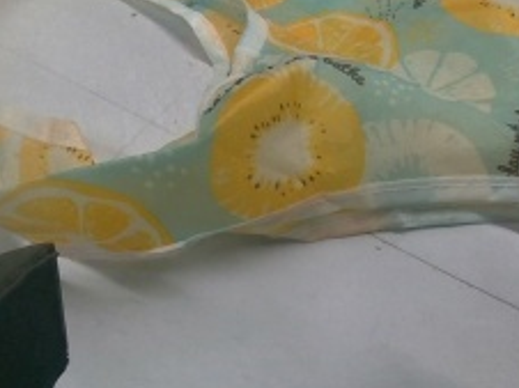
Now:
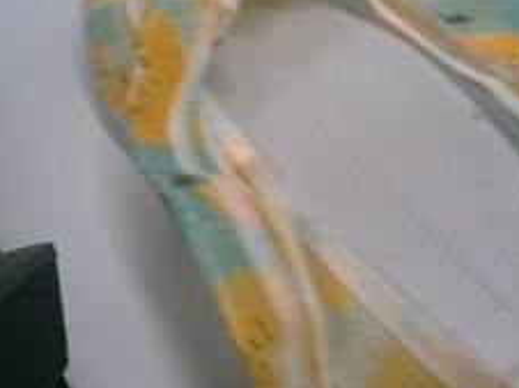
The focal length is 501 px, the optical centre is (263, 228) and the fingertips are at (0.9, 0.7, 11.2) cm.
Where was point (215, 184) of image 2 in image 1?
out of view
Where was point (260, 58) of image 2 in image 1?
out of view
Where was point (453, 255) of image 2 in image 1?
[118, 105]
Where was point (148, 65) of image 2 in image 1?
out of view
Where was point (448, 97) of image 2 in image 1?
[114, 8]
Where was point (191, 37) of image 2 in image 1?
out of view
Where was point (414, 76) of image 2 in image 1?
[86, 2]
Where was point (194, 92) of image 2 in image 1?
out of view
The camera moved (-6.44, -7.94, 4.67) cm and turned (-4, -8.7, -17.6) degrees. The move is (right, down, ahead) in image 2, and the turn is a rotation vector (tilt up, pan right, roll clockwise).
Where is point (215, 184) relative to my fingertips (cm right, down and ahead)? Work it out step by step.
Same point in image 1: out of view, so can't triangulate
Depth ≈ 11.4 cm
Right of the camera = (x - centre x) * depth / focal length = (215 - 263) * 11.4 / 501 = -1.1 cm
Down from the camera = (y - centre y) * depth / focal length = (184 - 228) * 11.4 / 501 = -1.0 cm
Offset = (right, down, depth) - fingertips = (-1.1, -1.0, 11.4) - (0.9, 0.7, 11.2) = (-2.0, -1.7, 0.2) cm
Is that point where the fingertips would close? maybe
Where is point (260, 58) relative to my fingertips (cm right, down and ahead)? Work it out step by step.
Same point in image 1: out of view, so can't triangulate
Depth ≈ 19.0 cm
Right of the camera = (x - centre x) * depth / focal length = (260 - 263) * 19.0 / 501 = -0.1 cm
Down from the camera = (y - centre y) * depth / focal length = (58 - 228) * 19.0 / 501 = -6.4 cm
Offset = (right, down, depth) - fingertips = (-0.1, -6.4, 19.0) - (0.9, 0.7, 11.2) = (-1.0, -7.1, 7.8) cm
Is that point where the fingertips would close? no
